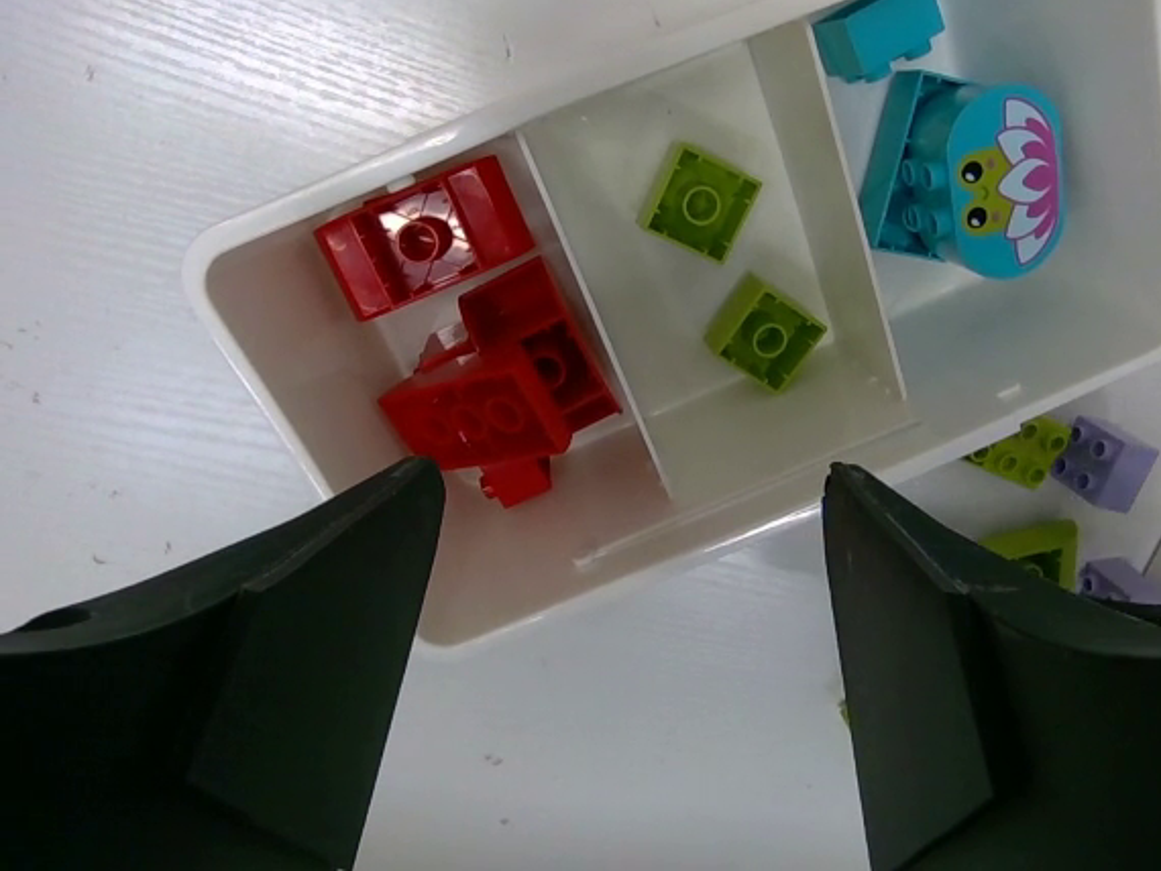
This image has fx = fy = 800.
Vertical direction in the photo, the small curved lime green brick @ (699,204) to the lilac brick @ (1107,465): down.
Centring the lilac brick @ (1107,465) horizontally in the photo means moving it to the left.
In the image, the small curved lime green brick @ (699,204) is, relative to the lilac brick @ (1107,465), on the left.
